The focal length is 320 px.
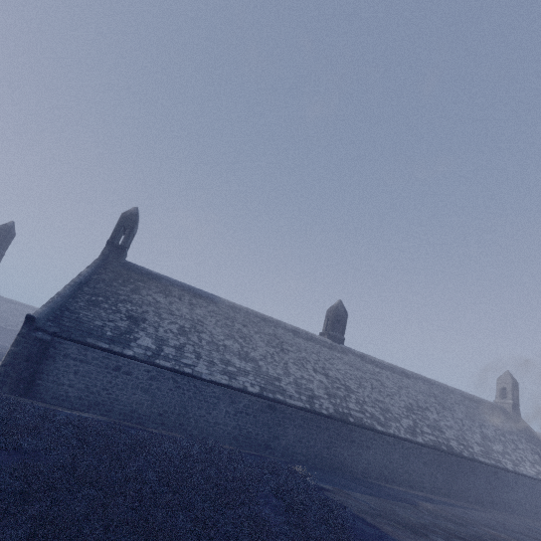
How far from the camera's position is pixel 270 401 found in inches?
687

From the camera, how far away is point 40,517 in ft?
12.2

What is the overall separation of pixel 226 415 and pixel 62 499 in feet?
41.4

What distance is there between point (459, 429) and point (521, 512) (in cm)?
656

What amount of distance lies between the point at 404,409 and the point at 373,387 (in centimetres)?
260

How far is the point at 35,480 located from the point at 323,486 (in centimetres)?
1123

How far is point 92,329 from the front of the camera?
15390mm

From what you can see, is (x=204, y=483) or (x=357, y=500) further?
(x=357, y=500)

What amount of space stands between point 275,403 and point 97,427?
33.7 ft

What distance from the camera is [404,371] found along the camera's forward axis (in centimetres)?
2977

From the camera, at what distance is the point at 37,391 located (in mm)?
13383

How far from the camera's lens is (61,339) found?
14316 millimetres

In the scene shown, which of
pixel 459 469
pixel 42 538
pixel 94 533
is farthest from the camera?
pixel 459 469

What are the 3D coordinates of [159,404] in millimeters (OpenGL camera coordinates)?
(-5458, -6675, -15153)

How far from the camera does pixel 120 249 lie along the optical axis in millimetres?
21806

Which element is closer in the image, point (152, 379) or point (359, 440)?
point (152, 379)

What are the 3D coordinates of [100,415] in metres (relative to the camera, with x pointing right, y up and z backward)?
(-7.79, -6.73, -14.06)

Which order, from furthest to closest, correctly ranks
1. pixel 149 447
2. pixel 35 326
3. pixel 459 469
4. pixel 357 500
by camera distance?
1. pixel 459 469
2. pixel 35 326
3. pixel 357 500
4. pixel 149 447

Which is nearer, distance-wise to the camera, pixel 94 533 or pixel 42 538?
pixel 42 538

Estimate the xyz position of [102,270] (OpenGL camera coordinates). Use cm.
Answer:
(-1067, -17, -2006)

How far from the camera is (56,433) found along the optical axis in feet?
26.3

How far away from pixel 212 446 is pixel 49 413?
571cm

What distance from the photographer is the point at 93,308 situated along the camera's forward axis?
16701 millimetres
